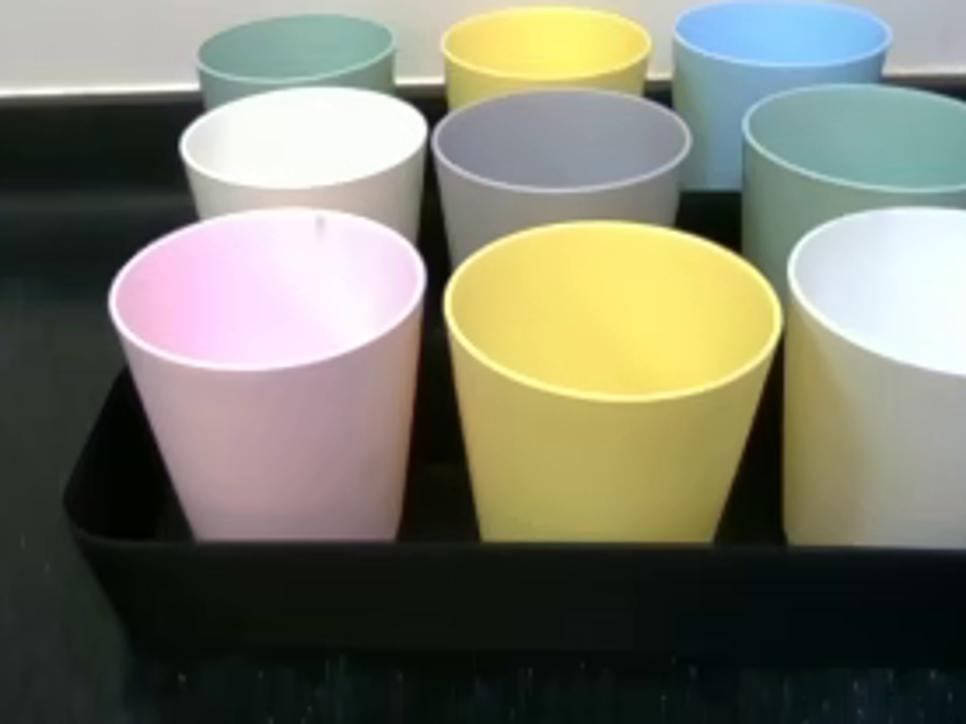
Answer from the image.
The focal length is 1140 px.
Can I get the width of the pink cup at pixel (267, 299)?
0.065 m
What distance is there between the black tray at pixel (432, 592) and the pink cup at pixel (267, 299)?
0.090 m
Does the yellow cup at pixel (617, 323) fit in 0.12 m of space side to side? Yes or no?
yes
